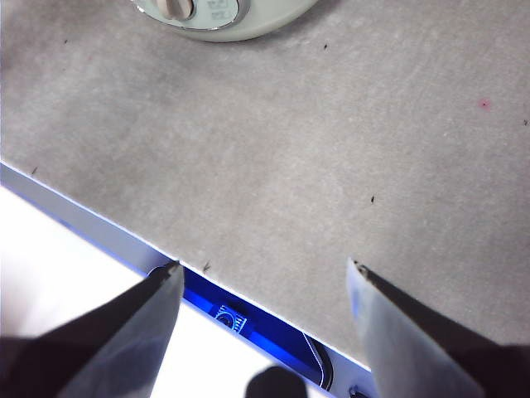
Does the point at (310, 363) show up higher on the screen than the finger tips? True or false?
false
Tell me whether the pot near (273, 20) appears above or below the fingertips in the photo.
above
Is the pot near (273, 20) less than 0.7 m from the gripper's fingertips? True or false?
true
